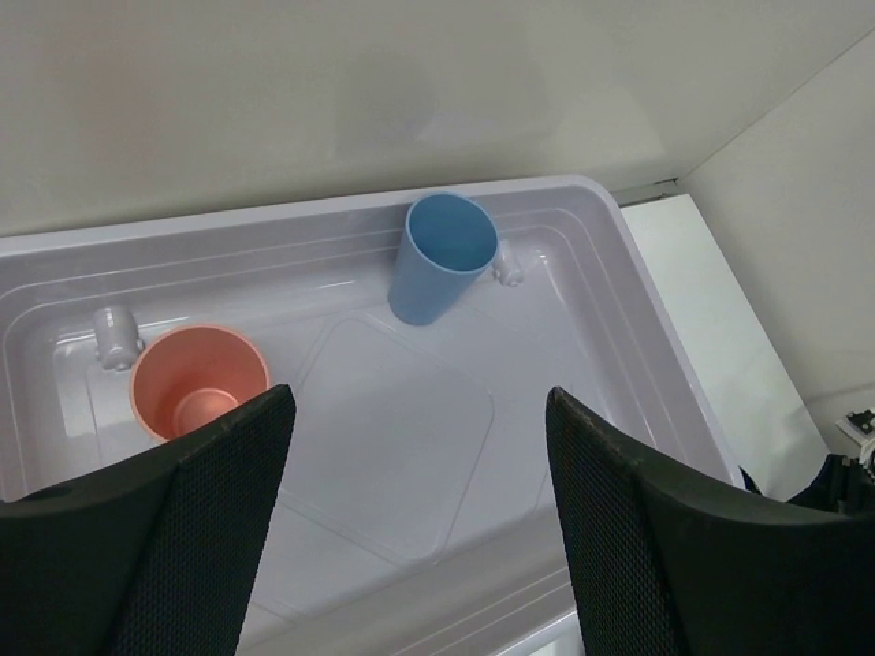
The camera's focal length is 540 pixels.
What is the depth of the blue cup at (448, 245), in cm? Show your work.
Physical span: about 13.1 cm
Opposite edges: (432, 321), (460, 196)
Apparent span = sqrt((460 - 432)^2 + (321 - 196)^2) = 128 px
Depth = focal length * physical span / apparent span = 540 * 13.1 / 128 = 55.3 cm
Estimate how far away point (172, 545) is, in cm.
8.3
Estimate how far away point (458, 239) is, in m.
0.52
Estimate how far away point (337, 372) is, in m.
0.53
